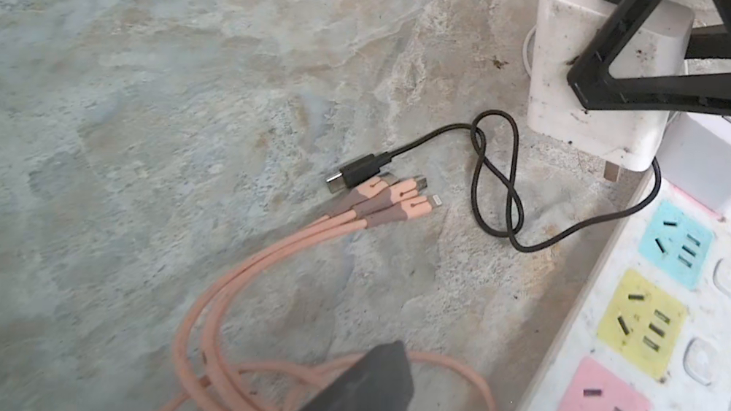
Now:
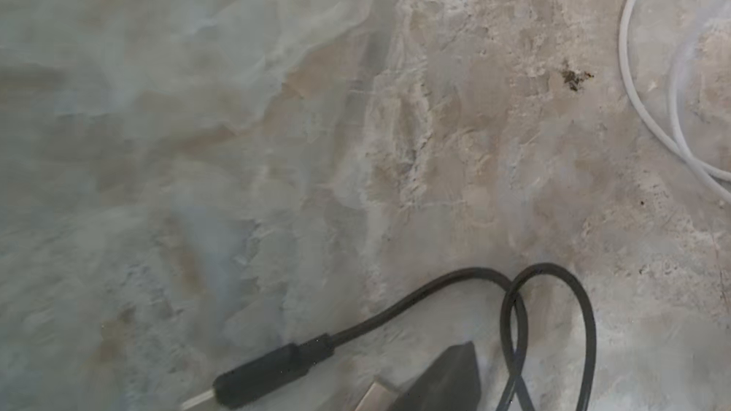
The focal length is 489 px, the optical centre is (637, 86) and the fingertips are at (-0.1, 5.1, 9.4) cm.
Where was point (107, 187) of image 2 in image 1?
[271, 81]
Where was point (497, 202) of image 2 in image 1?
[455, 108]
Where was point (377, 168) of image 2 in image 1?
[396, 88]
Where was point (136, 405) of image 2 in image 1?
[269, 166]
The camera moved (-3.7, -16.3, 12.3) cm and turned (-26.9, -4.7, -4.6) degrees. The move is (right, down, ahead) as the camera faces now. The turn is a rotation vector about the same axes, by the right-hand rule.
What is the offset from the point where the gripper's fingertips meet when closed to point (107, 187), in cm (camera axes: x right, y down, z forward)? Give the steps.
Match in image 1: (271, 81)
Lens distortion: small
Corrected for the turn = (271, 81) rotated by (26.9, 4.7, 4.6) degrees = (297, -193)
Shift in y = -193 − 187 = -380 px
Pixels from centre = -193 − 86 = -279 px
Depth = (focal length × move down − pixels from centre × move ahead) ÷ shift = (489 × (-16.3) − (-279) × 12.3) ÷ (-380) = (-7970.7 − (-3431.7)) ÷ (-380) = -4539 ÷ (-380) = 11.9 cm
Right of the camera ≈ -12.9 cm
Down from the camera ≈ 2.2 cm
From the fingertips = (right, down, depth) − fingertips = (-12.9, 2.2, 11.9) − (-0.1, 5.1, 9.4) = (-12.8, -2.9, 2.5) cm
Between the fingers? no
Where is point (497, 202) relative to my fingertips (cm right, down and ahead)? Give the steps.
Match in image 1: (455, 108)
Lens distortion: small
Corrected for the turn = (455, 108) rotated by (26.9, 4.7, 4.6) degrees = (493, -147)
Shift in y = -147 − 202 = -349 px
Pixels from centre = -147 − 86 = -233 px
Depth = (focal length × move down − pixels from centre × move ahead) ÷ shift = (489 × (-16.3) − (-233) × 12.3) ÷ (-349) = (-7970.7 − (-2865.9)) ÷ (-349) = -5104.8 ÷ (-349) = 14.6 cm
Right of the camera ≈ -4.2 cm
Down from the camera ≈ 3.2 cm
From the fingertips = (right, down, depth) − fingertips = (-4.2, 3.2, 14.6) − (-0.1, 5.1, 9.4) = (-4.1, -1.9, 5.2) cm
Between the fingers? no
